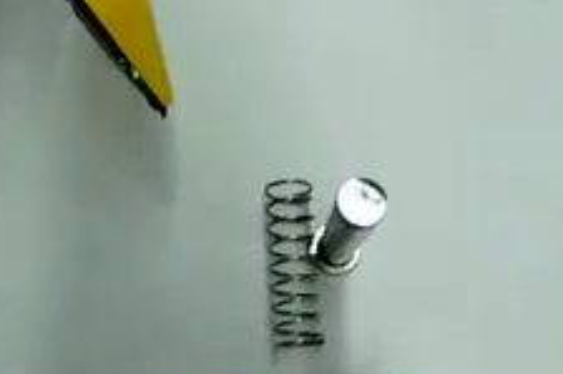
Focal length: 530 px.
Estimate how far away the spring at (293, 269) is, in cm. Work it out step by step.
Real size ~ 5.5 cm
Endpoints: (289, 178), (297, 346)
Apparent size = sqrt((297 - 289)**2 + (346 - 178)**2) = 168 px
Depth = focal length * real size / apparent size = 530 * 5.5 / 168 = 17.4 cm
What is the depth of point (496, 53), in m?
0.20
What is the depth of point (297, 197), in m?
0.17
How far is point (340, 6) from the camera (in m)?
0.21
